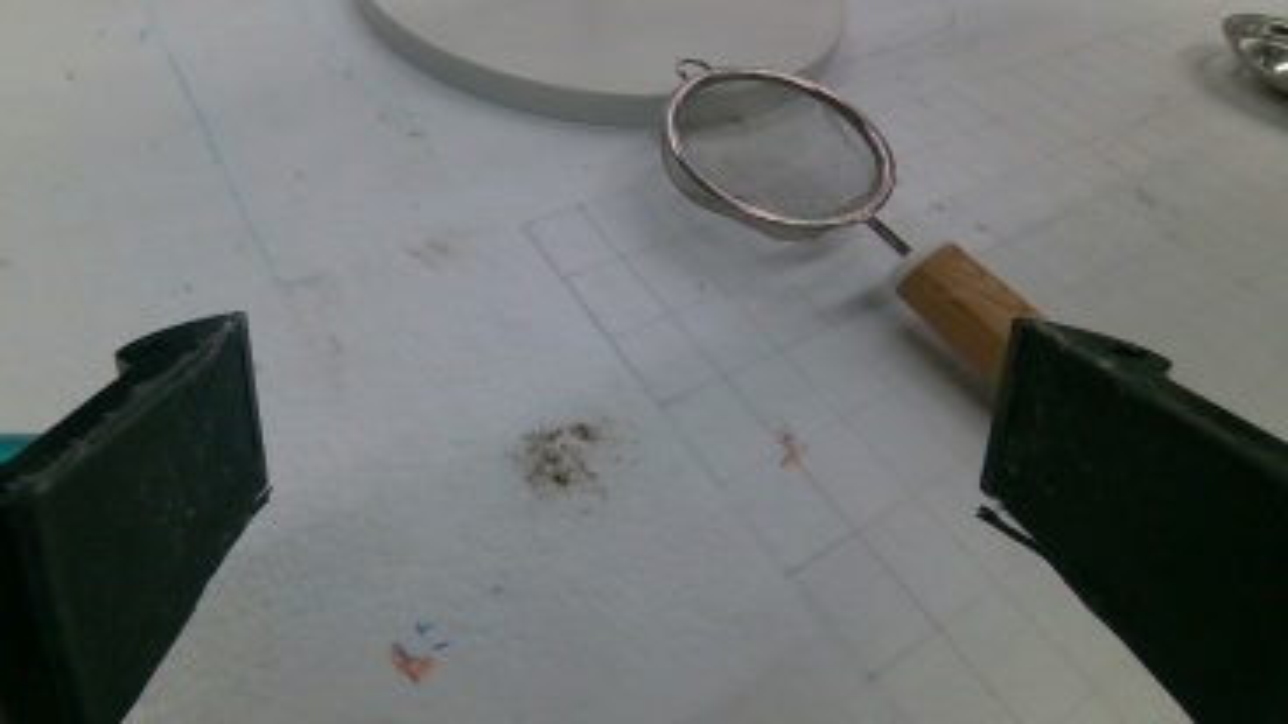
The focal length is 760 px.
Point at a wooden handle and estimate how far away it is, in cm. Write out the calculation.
Position in the image: (964, 302)
Edge pixels: (943, 337), (1000, 280)
Span in pixels = √((1000 − 943)² + (337 − 280)²) = 81 px
Actual span ≈ 2.0 cm
Distance = focal length × actual span ÷ span in pixels = 760 × 2.0 ÷ 81 = 18.8 cm
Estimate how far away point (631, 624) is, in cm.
15.2
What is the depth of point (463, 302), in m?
0.20
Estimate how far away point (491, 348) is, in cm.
19.5
